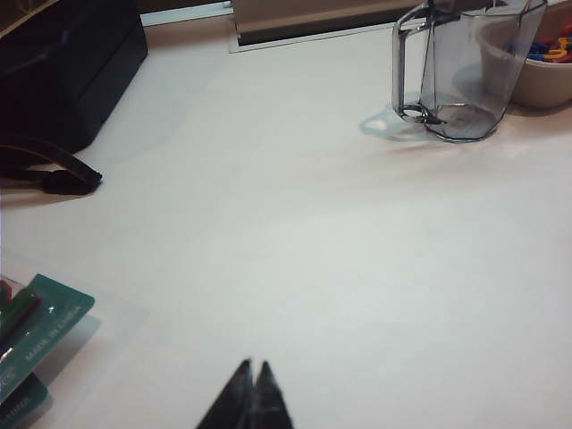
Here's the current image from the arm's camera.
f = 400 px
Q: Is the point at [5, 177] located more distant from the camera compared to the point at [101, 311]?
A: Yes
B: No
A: A: Yes
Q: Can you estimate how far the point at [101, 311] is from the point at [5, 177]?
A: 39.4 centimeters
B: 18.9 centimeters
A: B: 18.9 centimeters
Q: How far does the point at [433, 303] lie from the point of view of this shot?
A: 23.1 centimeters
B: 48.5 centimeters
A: A: 23.1 centimeters
